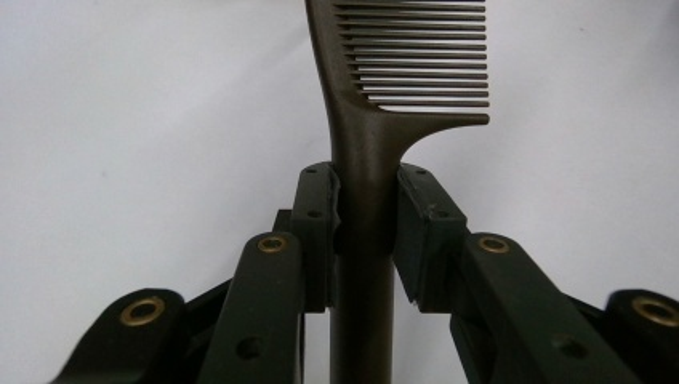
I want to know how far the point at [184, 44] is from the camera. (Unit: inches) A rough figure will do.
9 inches
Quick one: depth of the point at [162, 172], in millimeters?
184 millimeters
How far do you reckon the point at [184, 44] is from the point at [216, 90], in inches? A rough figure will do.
2 inches
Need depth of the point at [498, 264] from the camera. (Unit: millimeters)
67 millimeters
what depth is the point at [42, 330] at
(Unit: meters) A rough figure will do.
0.15 meters
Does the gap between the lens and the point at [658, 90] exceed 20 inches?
No
